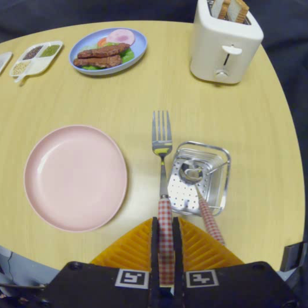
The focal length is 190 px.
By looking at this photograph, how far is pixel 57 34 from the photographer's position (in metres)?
0.466

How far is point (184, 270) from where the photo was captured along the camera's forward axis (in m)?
0.075

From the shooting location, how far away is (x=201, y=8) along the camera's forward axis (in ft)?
0.853

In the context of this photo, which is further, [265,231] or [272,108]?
[272,108]

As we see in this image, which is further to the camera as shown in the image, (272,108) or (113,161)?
(272,108)

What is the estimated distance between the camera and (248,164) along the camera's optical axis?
32.7 cm

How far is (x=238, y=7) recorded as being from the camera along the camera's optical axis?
0.766 ft

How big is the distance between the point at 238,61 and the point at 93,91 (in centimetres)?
31.3

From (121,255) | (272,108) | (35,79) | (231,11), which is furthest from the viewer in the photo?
(35,79)

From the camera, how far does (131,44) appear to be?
42.1 cm

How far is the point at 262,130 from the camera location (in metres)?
0.351

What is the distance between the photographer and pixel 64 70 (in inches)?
16.01

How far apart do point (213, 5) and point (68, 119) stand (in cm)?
42.8

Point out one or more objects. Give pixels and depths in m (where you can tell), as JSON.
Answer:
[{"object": "pink plate", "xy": [75, 177], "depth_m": 0.317}, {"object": "wire cutlery holder", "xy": [201, 177]}, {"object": "fork", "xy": [162, 150], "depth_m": 0.188}, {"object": "white divided dish", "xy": [36, 59], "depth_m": 0.400}, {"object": "white toaster", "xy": [224, 40], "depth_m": 0.252}]

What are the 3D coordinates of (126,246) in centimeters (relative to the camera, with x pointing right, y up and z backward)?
(-1.8, -6.5, -10.1)

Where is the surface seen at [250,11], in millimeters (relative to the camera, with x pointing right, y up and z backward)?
(350, 615, -432)

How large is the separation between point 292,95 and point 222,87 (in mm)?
696

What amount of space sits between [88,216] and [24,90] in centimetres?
40.0
